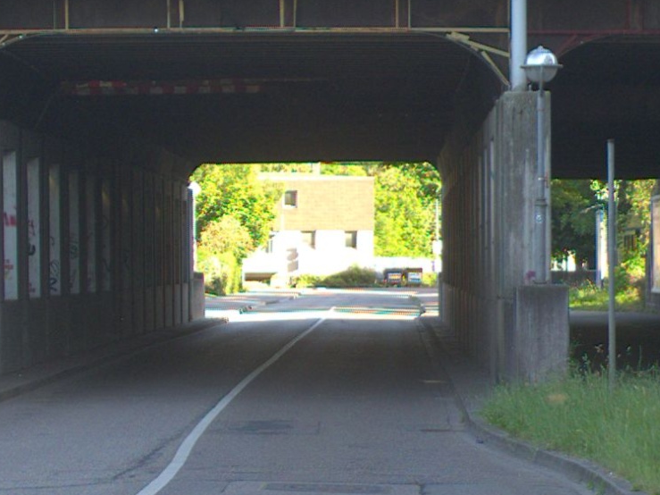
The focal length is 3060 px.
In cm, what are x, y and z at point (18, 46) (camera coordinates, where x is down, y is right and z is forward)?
(-271, -425, 4189)

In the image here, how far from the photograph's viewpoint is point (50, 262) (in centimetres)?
4795

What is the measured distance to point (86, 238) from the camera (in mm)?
53868

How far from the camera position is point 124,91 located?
51.0 metres

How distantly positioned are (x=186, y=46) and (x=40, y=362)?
5490 millimetres

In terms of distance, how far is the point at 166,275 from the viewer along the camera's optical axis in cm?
7106

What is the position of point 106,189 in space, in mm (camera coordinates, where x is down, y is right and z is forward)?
(-1064, -4151, 57070)

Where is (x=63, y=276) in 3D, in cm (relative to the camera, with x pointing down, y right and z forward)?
(47, -441, 5069)

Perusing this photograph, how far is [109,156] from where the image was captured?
57.0 metres

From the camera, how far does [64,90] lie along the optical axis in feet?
162

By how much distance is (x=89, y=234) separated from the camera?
177 feet

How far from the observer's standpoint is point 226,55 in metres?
46.8

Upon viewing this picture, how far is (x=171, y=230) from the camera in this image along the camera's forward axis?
71.2 m
